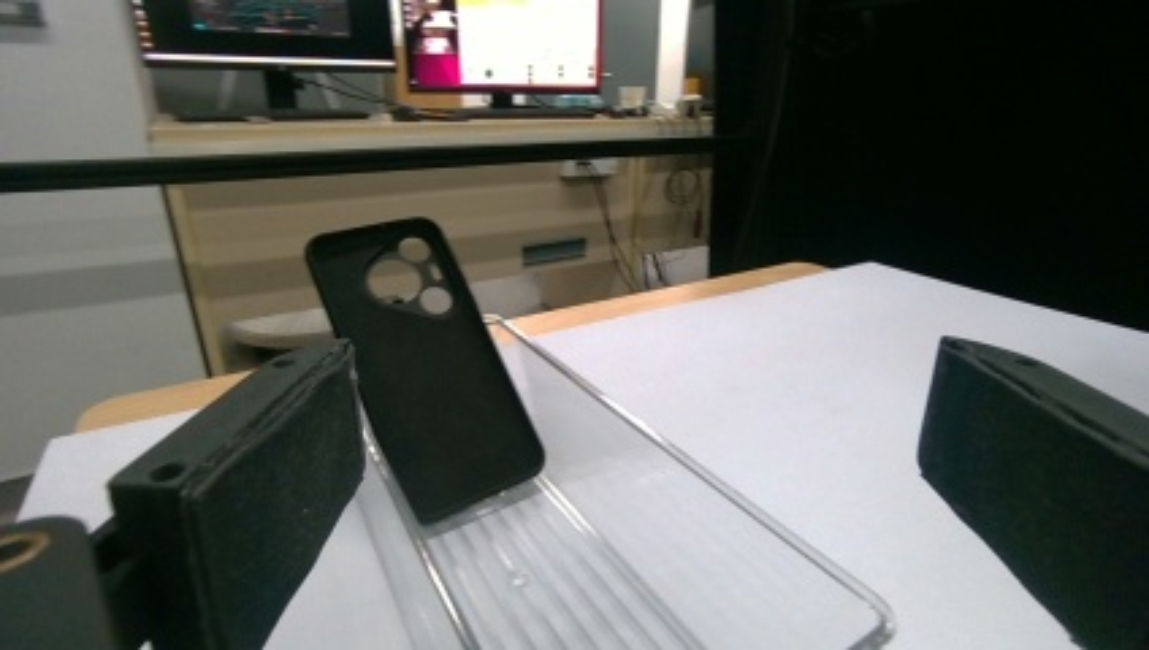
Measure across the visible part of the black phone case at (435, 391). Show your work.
True size ≈ 16.5 cm
Edges: (360, 229), (484, 497)
Apparent size = √((484 - 360)² + (497 - 229)²) = 295 px
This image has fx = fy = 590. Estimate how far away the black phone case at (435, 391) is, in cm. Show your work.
Depth = focal length · true size / apparent size = 590 · 16.5 / 295 = 33.0 cm
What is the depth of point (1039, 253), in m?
1.19
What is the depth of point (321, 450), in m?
0.08
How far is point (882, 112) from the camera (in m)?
1.45
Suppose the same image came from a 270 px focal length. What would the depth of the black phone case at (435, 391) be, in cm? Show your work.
Depth = focal length · true size / apparent size = 270 · 16.5 / 295 = 15.1 cm
